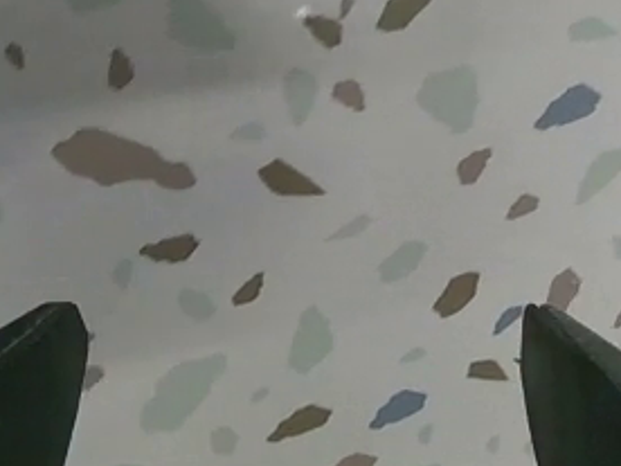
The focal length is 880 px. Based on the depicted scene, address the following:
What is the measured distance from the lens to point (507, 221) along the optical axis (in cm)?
24.0

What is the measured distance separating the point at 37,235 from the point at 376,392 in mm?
114

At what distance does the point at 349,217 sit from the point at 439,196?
2.5 cm

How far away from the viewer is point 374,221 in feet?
0.727

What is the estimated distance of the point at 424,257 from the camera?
0.235 m

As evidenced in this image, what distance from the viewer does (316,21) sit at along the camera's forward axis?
18.4 cm

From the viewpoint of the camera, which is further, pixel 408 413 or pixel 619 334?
pixel 619 334

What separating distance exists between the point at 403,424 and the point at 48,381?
0.521ft

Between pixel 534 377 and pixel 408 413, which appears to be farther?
pixel 408 413

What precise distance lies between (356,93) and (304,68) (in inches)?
0.59

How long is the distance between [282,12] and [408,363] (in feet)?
0.387

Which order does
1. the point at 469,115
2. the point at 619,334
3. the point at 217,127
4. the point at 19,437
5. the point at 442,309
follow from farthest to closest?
the point at 619,334, the point at 442,309, the point at 469,115, the point at 217,127, the point at 19,437

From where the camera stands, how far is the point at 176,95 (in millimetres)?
182

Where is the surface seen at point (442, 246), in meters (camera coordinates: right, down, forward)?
(0.036, 0.003, 0.236)

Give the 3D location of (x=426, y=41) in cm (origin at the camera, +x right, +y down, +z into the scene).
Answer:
(2.7, -4.4, 19.8)

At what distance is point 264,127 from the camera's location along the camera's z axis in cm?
19.4

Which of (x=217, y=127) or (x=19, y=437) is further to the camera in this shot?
(x=217, y=127)

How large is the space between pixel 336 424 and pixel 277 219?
0.078 metres

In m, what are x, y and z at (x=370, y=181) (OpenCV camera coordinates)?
(0.015, -0.013, 0.214)

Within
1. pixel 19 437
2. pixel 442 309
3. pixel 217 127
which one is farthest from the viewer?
pixel 442 309

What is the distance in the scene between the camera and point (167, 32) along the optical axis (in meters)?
0.174

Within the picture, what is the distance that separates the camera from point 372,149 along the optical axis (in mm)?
209

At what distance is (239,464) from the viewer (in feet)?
0.830
